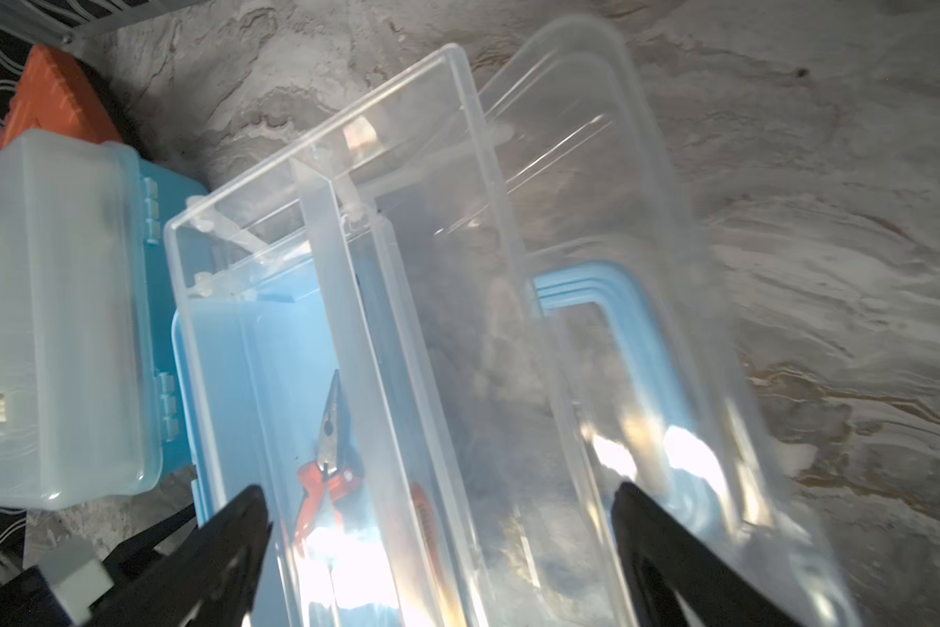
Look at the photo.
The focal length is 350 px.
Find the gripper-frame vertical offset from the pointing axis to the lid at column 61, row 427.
The gripper should go 9.2 centimetres down.
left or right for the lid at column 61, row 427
The lid at column 61, row 427? left.
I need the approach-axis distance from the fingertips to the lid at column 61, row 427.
The lid at column 61, row 427 is 12.1 centimetres ahead.
